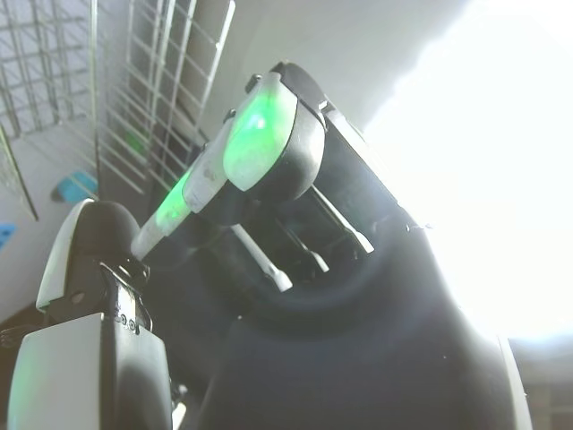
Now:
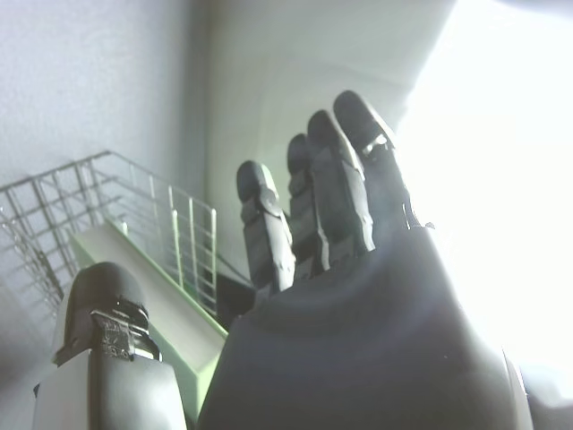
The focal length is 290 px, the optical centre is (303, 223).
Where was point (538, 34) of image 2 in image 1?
out of view
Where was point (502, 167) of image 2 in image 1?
[550, 100]
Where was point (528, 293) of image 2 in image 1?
[496, 239]
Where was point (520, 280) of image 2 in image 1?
[496, 225]
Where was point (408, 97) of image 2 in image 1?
out of view
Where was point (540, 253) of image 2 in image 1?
[529, 203]
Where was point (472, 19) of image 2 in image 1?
out of view
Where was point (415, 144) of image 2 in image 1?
[478, 38]
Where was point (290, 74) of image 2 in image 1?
out of view
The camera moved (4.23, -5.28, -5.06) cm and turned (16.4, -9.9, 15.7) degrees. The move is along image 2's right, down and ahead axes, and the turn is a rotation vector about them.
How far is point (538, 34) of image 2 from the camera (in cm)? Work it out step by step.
Same point in image 1: out of view, so can't triangulate
Estimated depth ≈ 27.3 cm
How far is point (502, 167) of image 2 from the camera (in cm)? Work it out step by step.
Same point in image 1: (550, 100)
Lens distortion: small
Without the rotation = (550, 100) rotated by (-16.4, 9.9, -15.7) degrees = (578, 107)
Parallax in x = 578 - 502 = 76 px
Pixels from centre = 578 - 303 = 275 px
Depth = (focal length * move right - pixels from centre * move ahead) / parallax = (290 * 4.23 - 275 * (-5.06)) / 76 = (1226.7 - (-1391.5)) / 76 = 2618.2 / 76 = 34.4 cm
